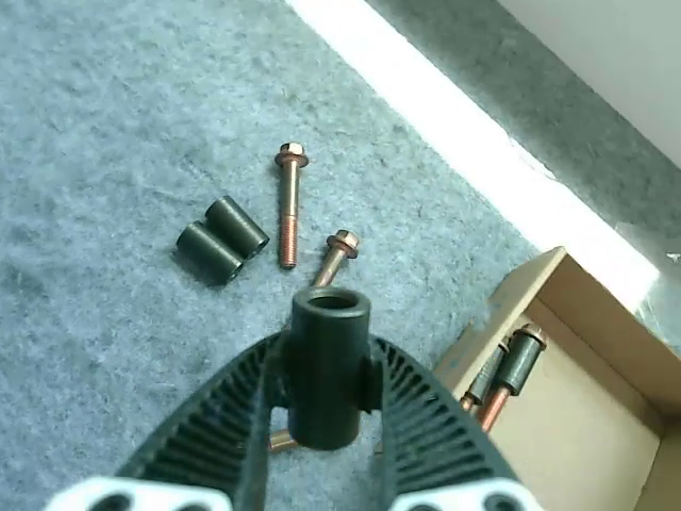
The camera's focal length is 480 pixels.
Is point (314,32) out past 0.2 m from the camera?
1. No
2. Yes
2. Yes
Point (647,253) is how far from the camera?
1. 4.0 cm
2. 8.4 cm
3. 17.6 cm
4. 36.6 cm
4. 36.6 cm
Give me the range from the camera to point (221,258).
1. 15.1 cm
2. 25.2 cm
2. 25.2 cm
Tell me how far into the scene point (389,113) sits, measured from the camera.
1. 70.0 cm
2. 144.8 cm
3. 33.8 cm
3. 33.8 cm
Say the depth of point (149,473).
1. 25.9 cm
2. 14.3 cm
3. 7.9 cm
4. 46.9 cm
3. 7.9 cm
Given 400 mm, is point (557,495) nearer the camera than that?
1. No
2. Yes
2. Yes
